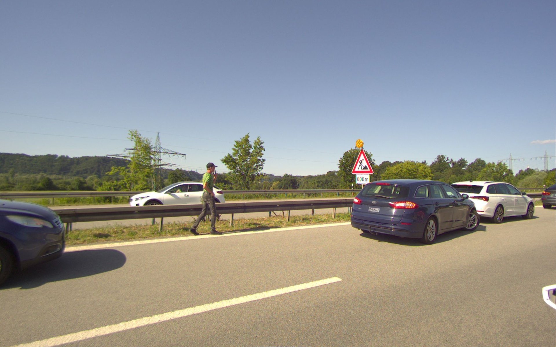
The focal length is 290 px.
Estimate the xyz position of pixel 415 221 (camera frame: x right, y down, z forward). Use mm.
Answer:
(3025, 980, 6363)

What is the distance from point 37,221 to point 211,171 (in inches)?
147

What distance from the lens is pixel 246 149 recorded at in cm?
3178

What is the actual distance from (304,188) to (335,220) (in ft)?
53.6

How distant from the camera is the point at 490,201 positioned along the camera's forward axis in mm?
9988

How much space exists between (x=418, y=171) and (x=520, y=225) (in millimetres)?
40737

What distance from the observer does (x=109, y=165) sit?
21723 mm

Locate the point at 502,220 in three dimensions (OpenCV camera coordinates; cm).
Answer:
(803, 156, 1030)

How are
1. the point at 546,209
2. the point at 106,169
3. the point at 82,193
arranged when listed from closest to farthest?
1. the point at 546,209
2. the point at 82,193
3. the point at 106,169

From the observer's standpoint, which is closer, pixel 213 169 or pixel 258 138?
pixel 213 169

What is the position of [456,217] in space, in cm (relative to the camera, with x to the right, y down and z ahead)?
(477, 108, 773)

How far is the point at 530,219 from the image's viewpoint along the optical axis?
1049 cm

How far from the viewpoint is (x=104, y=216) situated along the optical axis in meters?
6.50

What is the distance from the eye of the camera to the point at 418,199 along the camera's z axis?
6506 mm

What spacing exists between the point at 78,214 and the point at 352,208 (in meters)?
6.35

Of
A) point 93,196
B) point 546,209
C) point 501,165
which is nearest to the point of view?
point 546,209

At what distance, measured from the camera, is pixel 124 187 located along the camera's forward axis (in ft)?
73.6

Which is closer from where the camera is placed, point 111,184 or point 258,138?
point 111,184

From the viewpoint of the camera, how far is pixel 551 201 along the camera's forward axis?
16.2 meters

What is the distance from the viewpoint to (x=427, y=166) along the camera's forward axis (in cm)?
4647

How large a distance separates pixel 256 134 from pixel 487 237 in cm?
2495

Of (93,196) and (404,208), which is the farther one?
(93,196)

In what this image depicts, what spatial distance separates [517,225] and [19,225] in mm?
12393
